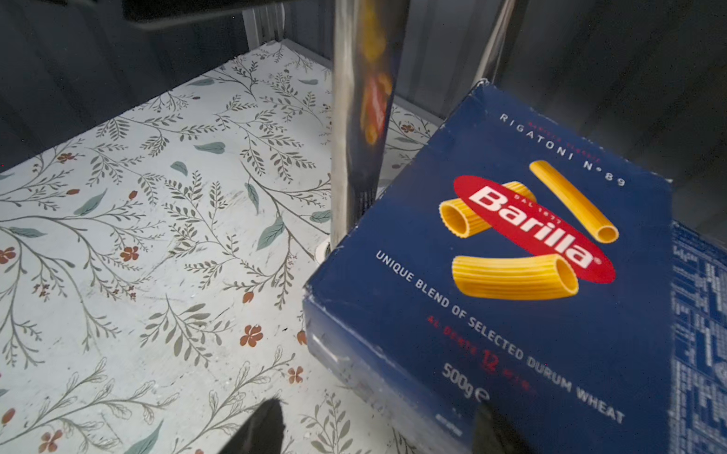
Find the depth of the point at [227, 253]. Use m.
0.283 meters.

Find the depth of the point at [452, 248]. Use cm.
14.5 centimeters.

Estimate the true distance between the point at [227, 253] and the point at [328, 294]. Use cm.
19.1 centimeters.

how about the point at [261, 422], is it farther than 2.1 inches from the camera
Yes.

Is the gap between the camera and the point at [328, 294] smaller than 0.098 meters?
No.

